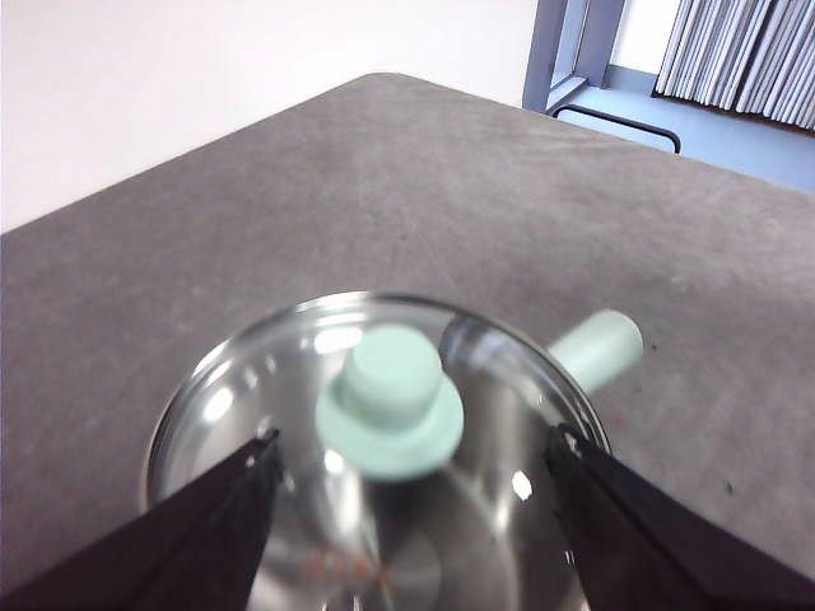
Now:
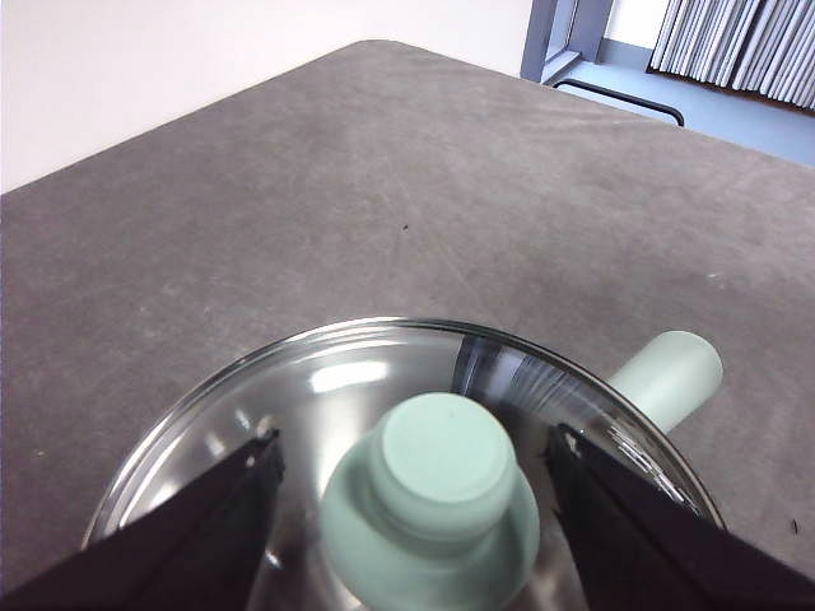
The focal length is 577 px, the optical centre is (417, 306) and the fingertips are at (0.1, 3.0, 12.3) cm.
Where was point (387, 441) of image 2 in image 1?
[356, 353]
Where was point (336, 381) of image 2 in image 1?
[332, 341]
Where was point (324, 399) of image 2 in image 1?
[322, 353]
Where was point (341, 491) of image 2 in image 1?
[330, 397]
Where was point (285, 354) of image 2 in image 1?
[287, 321]
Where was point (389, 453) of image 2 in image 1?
[357, 360]
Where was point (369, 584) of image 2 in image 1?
[349, 450]
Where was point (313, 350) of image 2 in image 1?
[311, 319]
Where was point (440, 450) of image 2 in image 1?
[390, 357]
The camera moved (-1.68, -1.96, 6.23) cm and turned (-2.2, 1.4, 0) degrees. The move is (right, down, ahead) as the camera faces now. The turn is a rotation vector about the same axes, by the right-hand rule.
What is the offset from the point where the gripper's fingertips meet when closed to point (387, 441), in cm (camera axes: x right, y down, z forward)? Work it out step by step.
Same point in image 1: (356, 353)
Lens distortion: small
With the camera's turn undone = (356, 353) rotated by (2.2, -1.4, 0) degrees = (342, 331)
Shift in y = 331 - 441 = -110 px
Pixels from centre = 331 - 306 = 25 px
Depth = (focal length × move down - pixels from centre × move ahead) / shift = (577 × (-1.96) - 25 × 6.23) / (-110) = (-1130.92 - 155.75) / (-110) = -1286.67 / (-110) = 11.7 cm
Right of the camera = (x - centre x) × depth / focal length = (387 - 417) × 11.7 / 577 = -0.6 cm
Down from the camera = (y - centre y) × depth / focal length = (441 - 306) × 11.7 / 577 = 2.7 cm
From the fingertips = (right, down, depth) - fingertips = (-0.6, 2.7, 11.7) - (0.1, 3.0, 12.3) = (-0.7, -0.3, -0.6) cm
Is that point where the fingertips would close? yes
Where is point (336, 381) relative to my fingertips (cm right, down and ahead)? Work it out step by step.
Same point in image 1: (332, 341)
Lens distortion: small
With the camera's turn undone = (332, 341) rotated by (2.2, -1.4, 0) degrees = (318, 319)
Shift in y = 319 - 381 = -62 px
Pixels from centre = 319 - 306 = 13 px
Depth = (focal length × move down - pixels from centre × move ahead) / shift = (577 × (-1.96) - 13 × 6.23) / (-62) = (-1130.92 - 80.99) / (-62) = -1211.91 / (-62) = 19.5 cm
Right of the camera = (x - centre x) × depth / focal length = (336 - 417) × 19.5 / 577 = -2.7 cm
Down from the camera = (y - centre y) × depth / focal length = (381 - 306) × 19.5 / 577 = 2.5 cm
From the fingertips = (right, down, depth) - fingertips = (-2.7, 2.5, 19.5) - (0.1, 3.0, 12.3) = (-2.8, -0.5, 7.2) cm
Is that point where the fingertips would close? no
